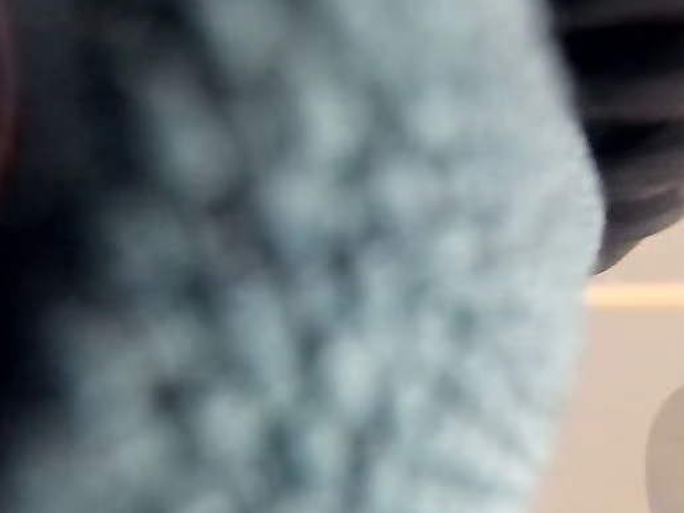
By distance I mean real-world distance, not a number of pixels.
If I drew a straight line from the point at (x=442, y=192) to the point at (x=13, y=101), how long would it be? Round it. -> Close to 0.06 m.
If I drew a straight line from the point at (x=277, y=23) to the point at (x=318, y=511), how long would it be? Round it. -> Close to 0.07 m.
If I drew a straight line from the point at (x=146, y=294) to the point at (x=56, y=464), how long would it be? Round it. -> Close to 0.02 m.
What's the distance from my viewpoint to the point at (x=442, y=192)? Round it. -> I'd estimate 0.08 m.
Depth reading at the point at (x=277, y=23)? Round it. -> Looks like 0.06 m.
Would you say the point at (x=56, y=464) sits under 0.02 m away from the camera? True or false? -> false
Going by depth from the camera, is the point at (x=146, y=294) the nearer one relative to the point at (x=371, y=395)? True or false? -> true
